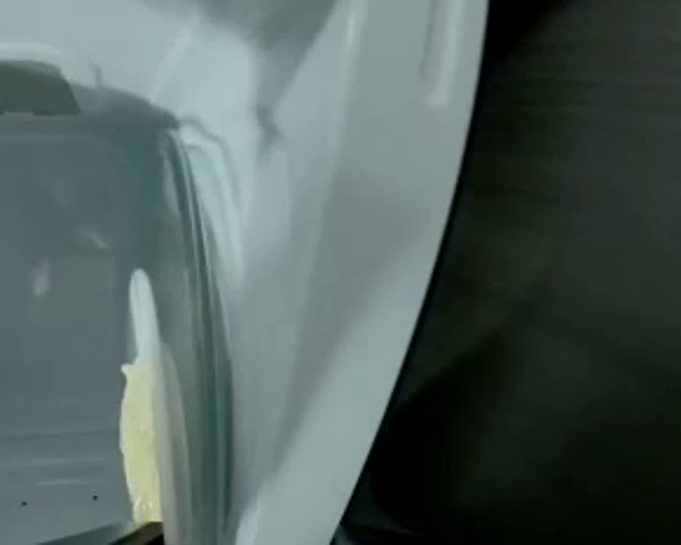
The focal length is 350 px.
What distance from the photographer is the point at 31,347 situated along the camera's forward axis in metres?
0.217

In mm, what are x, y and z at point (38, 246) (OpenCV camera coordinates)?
(-218, -31, 207)

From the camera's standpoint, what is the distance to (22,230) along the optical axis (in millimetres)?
198

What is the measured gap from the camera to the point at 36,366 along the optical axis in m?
0.222

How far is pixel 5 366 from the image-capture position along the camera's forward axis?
0.208 m

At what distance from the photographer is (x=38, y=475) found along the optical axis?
196 millimetres

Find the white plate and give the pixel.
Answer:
(162, 405)

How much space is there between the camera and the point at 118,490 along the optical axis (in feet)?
0.732

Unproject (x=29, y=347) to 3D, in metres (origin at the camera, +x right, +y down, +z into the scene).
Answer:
(-0.254, 0.050, 0.216)

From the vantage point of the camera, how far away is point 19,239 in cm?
19.8

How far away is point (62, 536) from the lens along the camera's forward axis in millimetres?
158

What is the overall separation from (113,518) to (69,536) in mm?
40
